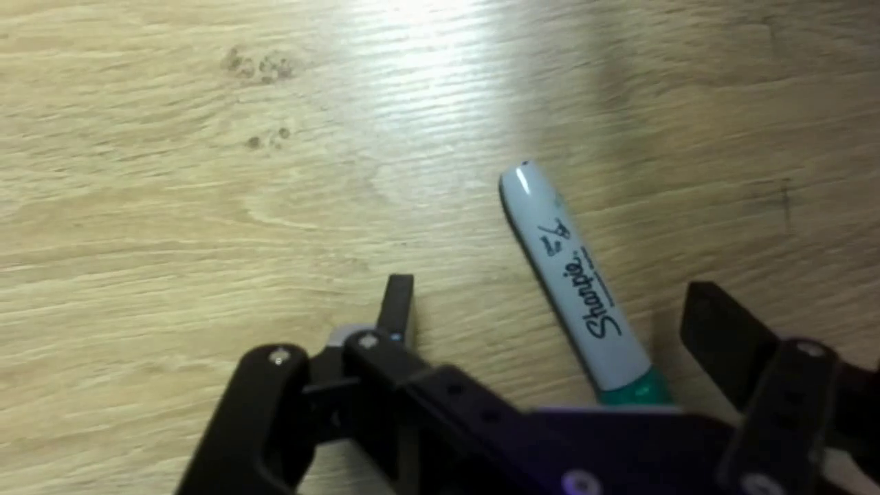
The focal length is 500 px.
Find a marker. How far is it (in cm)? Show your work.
Location: (574, 275)
Endpoints: (552, 307), (602, 279)
Size in pixels = √((602 - 552)² + (307 - 279)²) = 57 px
Real size ≈ 2.1 cm
Distance from the camera = focal length · real size / size in pixels = 500 · 2.1 / 57 = 18.4 cm
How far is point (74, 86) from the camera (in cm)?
20.1
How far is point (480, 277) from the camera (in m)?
0.204
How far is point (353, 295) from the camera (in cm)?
20.5
